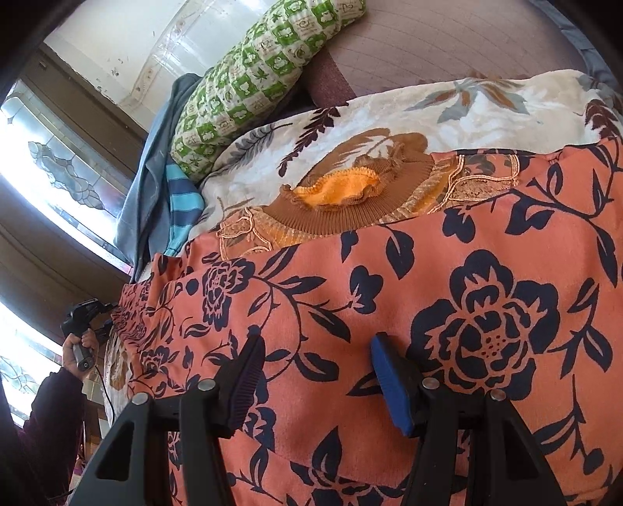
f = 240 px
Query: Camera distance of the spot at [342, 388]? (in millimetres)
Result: 104 mm.
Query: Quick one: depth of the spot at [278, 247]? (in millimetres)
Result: 205 mm.
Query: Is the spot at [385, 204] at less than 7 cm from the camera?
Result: No.
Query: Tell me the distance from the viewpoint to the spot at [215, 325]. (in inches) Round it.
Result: 7 in.
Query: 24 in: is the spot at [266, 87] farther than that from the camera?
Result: No.
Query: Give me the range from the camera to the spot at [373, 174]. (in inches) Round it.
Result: 7 in.
